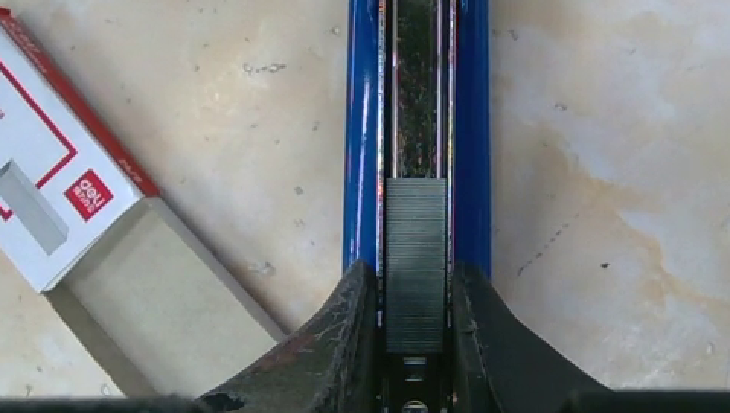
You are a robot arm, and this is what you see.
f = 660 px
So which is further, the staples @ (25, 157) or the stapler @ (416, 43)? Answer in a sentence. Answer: It's the staples.
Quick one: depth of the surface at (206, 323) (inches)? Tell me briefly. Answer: About 7.1in from the camera.
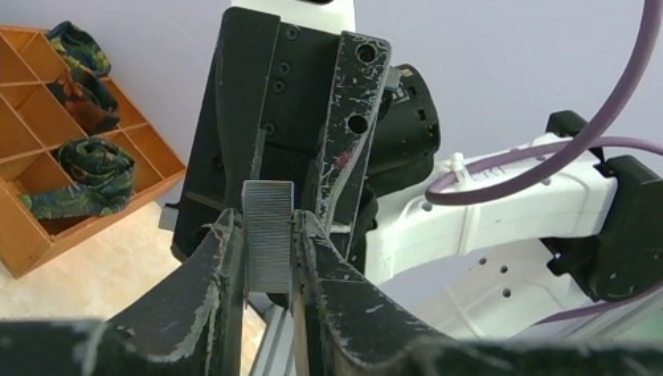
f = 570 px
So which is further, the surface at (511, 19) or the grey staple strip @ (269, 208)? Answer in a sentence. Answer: It's the surface at (511, 19).
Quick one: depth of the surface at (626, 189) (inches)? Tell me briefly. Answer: About 15.7in from the camera.
